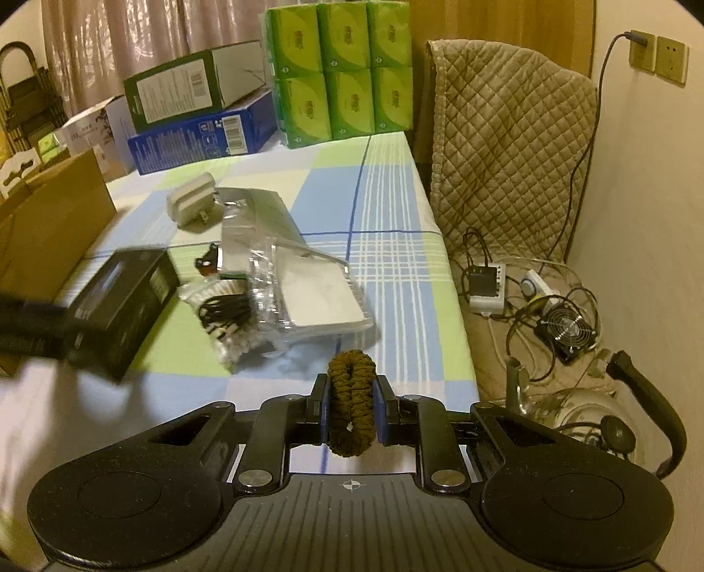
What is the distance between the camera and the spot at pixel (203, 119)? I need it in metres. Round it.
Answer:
0.48 m.
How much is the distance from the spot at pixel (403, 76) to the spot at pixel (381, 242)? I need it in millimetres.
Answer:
396 mm.
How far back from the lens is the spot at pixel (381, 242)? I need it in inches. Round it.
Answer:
13 in.
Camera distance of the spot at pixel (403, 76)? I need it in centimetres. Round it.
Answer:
49 cm.
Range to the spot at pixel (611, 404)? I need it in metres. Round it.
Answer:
0.30 m.
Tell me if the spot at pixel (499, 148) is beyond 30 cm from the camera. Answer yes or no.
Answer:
Yes.
